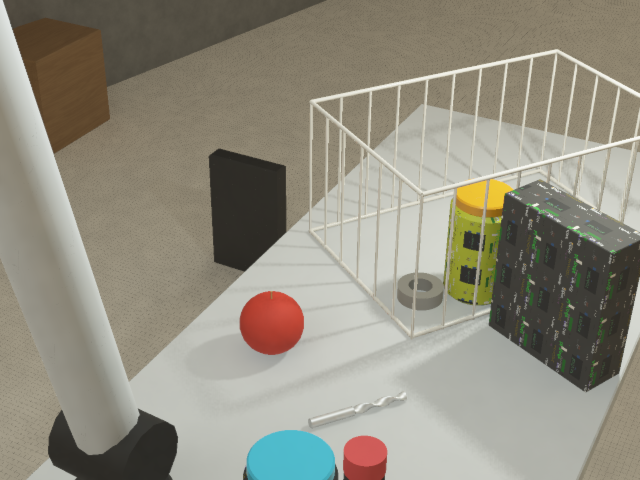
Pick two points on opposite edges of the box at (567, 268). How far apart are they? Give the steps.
Actual size ≈ 21.1 cm
Edges: (555, 371), (576, 198)
Apparent size = √((576 - 555)² + (371 - 198)²) = 174 px
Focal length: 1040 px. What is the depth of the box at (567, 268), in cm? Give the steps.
Depth = focal length · actual size / apparent size = 1040 · 21.1 / 174 = 126.1 cm
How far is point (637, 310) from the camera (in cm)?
136.4
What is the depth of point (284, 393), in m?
1.216
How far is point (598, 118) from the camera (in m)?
3.688
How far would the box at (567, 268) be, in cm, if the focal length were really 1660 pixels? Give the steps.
Depth = focal length · actual size / apparent size = 1660 · 21.1 / 174 = 201.3 cm
